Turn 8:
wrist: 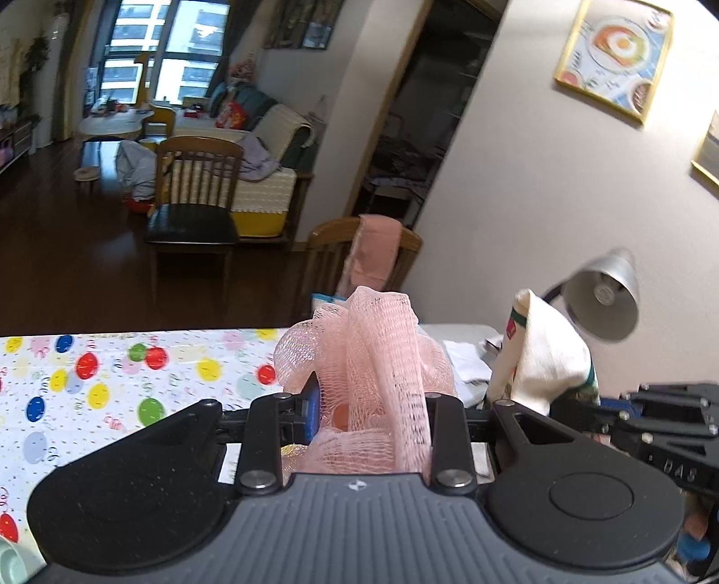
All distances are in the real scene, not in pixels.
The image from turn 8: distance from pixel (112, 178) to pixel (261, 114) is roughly 1.5 meters
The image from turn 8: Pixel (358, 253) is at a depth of 1.1 meters.
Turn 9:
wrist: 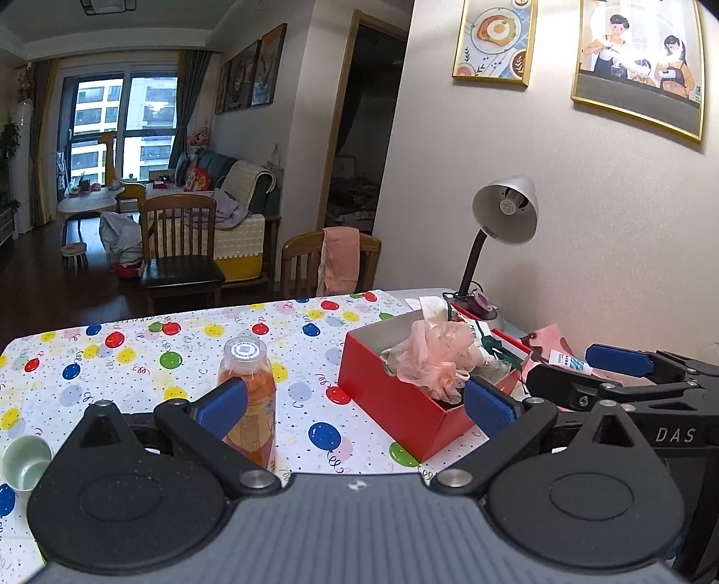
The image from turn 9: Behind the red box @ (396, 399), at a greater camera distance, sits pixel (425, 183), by 0.7 meters.
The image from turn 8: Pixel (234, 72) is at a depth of 3.4 meters.
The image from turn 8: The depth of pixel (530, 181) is 0.8 meters.
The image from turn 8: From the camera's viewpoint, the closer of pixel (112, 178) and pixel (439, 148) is pixel (112, 178).
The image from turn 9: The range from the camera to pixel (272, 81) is 2.1 meters.
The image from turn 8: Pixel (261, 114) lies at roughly 2.3 meters from the camera.
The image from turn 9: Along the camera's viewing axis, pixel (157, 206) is 1.5 meters out.
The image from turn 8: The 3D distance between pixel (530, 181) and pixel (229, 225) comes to 1.3 meters.
